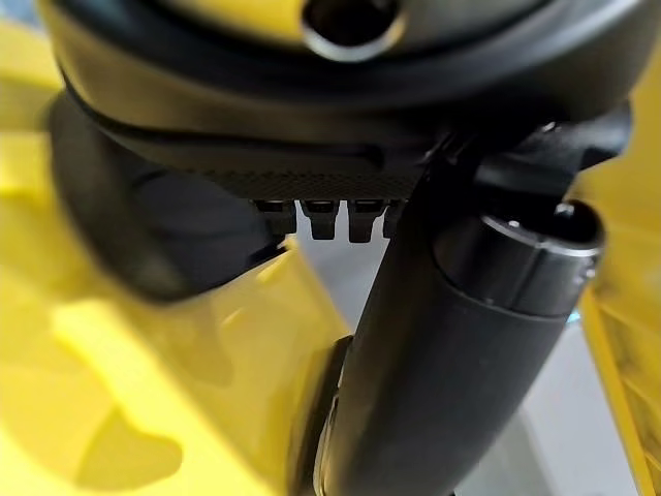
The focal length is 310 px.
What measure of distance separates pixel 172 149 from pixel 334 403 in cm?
8.6

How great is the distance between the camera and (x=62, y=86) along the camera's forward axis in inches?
9.64

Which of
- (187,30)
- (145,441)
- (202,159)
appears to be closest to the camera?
(187,30)

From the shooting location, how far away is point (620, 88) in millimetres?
48

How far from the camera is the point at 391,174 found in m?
0.07

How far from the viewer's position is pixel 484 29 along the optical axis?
0.04 metres

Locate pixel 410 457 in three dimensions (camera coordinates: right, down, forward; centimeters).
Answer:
(1.7, 5.1, 8.2)

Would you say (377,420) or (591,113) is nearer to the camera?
(591,113)

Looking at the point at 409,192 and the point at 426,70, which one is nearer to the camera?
the point at 426,70

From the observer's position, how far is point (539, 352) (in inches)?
2.57

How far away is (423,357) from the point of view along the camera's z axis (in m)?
0.07

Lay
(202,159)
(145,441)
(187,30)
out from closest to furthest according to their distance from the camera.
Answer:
1. (187,30)
2. (202,159)
3. (145,441)

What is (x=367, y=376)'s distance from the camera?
8.1 cm

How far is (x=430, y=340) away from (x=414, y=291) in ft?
0.04

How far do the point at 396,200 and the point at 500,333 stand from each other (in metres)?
0.06

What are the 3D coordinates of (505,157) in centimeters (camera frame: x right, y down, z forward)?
(3.0, -2.0, 5.8)

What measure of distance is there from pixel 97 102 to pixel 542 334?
0.09 meters

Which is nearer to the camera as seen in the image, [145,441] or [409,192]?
[409,192]

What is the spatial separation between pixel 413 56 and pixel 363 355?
6.7 cm

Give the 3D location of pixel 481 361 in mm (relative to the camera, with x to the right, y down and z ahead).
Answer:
(29, 20, 65)

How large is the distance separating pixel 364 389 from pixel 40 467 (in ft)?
0.53

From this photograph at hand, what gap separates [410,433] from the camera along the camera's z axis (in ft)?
0.26

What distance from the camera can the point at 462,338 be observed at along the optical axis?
65 mm
